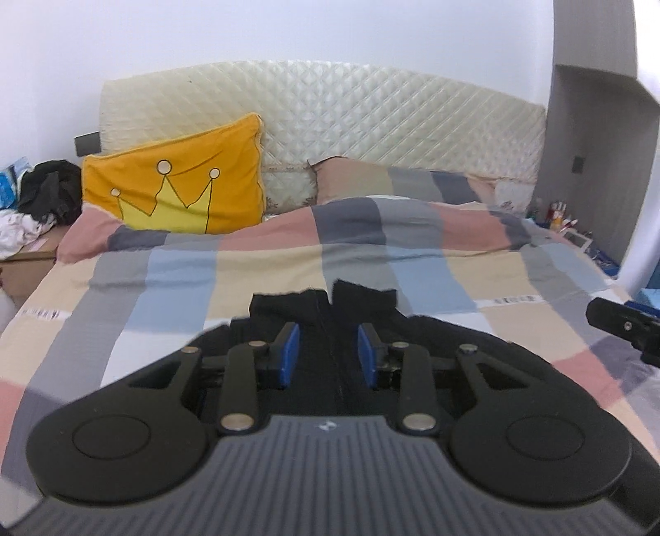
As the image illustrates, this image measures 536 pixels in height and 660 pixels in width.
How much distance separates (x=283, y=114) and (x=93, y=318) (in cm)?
76.3

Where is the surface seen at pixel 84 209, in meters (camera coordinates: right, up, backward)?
(-0.684, 0.137, -0.671)

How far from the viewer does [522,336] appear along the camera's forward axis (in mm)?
539

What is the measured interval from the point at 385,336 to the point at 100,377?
1.531 feet

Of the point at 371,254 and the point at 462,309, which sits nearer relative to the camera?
the point at 462,309

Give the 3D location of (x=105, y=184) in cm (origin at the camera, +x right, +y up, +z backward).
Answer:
(-66.4, 22.2, -74.2)

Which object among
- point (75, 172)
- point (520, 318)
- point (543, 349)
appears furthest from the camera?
point (75, 172)

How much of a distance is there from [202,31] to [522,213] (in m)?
1.433

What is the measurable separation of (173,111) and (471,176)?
1050 millimetres

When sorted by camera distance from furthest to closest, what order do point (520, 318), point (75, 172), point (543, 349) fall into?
1. point (75, 172)
2. point (520, 318)
3. point (543, 349)

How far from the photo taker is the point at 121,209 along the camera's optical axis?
2.453ft

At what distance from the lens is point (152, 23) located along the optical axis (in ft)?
2.283

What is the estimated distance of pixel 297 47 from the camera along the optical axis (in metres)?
0.836

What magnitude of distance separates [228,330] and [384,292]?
0.927ft

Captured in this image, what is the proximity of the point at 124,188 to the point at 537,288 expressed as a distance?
1.184 m

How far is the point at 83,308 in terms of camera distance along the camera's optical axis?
499 millimetres

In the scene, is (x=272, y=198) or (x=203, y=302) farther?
(x=272, y=198)

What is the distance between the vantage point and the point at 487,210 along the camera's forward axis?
874mm

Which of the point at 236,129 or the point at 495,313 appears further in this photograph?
the point at 236,129

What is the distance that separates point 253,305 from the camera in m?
0.494

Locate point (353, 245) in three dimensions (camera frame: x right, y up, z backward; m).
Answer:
(0.065, 0.030, -0.740)

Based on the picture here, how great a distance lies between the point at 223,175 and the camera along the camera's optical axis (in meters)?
0.812

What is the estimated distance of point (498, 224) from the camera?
82.4 centimetres
